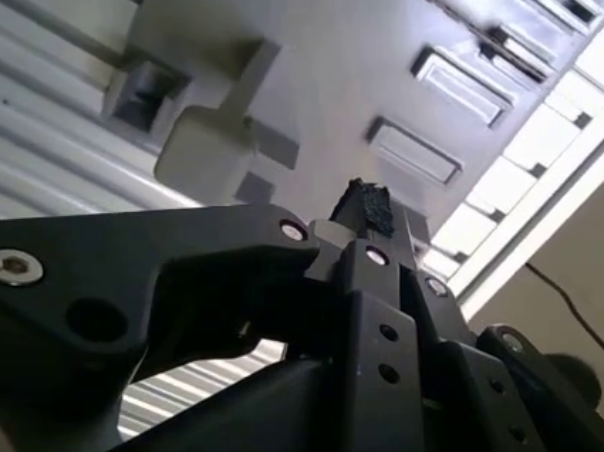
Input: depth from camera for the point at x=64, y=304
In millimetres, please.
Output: Roughly 70 millimeters.
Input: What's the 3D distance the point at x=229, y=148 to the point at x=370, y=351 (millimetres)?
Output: Roughly 128 millimeters.
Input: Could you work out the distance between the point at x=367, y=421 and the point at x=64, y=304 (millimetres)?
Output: Roughly 40 millimeters.
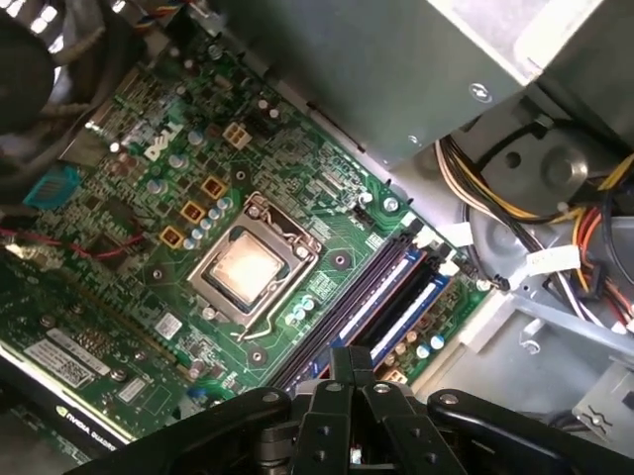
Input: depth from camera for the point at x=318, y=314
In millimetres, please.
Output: Roughly 230 millimeters.
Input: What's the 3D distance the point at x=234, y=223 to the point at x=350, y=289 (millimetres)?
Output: Roughly 76 millimeters.
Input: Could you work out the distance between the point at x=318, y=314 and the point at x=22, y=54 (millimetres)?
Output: Roughly 175 millimeters.
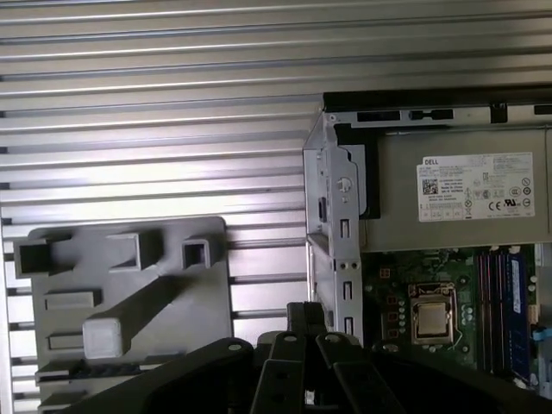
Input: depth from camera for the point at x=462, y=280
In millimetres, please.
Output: Roughly 366 millimeters.
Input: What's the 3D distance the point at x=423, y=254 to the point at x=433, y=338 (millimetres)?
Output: Roughly 92 millimeters.
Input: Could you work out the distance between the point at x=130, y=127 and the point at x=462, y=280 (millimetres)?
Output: Roughly 400 millimeters.
